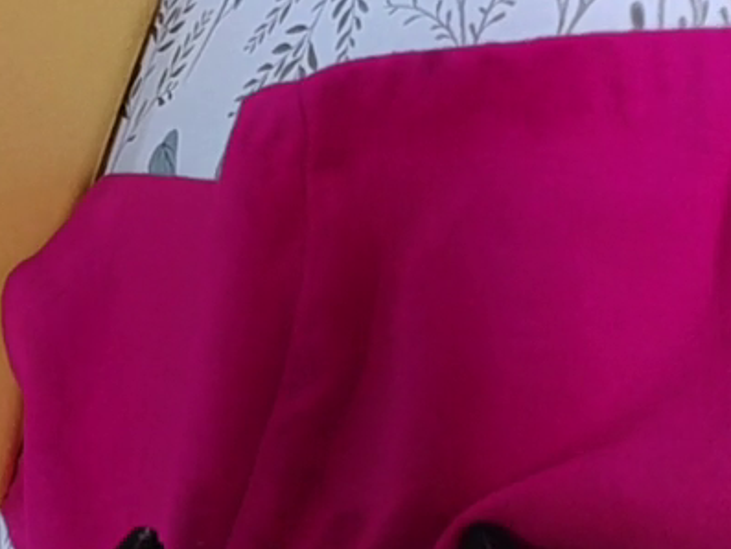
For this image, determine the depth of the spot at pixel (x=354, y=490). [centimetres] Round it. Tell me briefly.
The spot at pixel (x=354, y=490) sits 11 centimetres from the camera.

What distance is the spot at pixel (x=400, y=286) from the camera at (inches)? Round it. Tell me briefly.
The estimated depth of the spot at pixel (x=400, y=286) from the camera is 5 inches.

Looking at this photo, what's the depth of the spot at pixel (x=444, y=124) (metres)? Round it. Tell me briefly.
From where the picture was taken, the spot at pixel (x=444, y=124) is about 0.12 metres away.

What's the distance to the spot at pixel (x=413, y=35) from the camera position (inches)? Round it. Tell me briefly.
Seen from the camera, the spot at pixel (x=413, y=35) lies at a depth of 6 inches.

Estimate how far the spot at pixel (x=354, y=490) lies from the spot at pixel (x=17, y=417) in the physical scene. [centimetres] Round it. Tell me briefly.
From the spot at pixel (x=17, y=417) to the spot at pixel (x=354, y=490) it is 16 centimetres.

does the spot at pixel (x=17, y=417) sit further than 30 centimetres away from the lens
No

